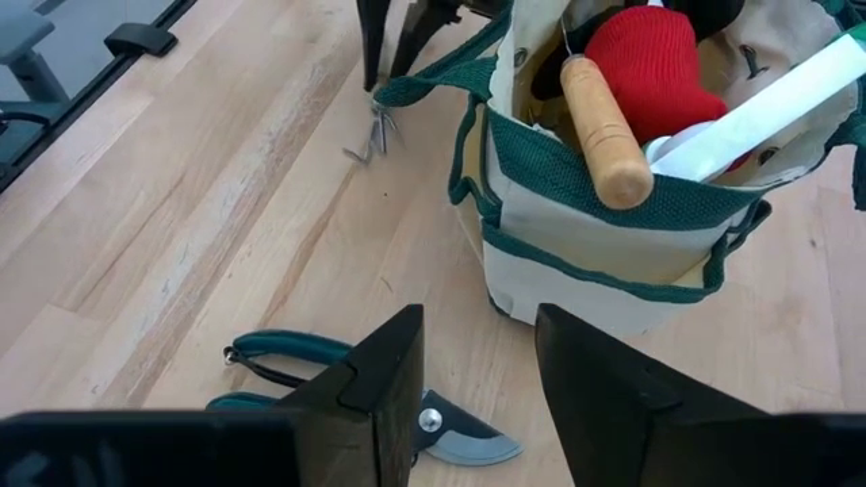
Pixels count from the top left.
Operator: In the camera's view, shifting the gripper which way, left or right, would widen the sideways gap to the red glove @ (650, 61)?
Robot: left
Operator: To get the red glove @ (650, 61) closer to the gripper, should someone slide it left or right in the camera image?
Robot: left
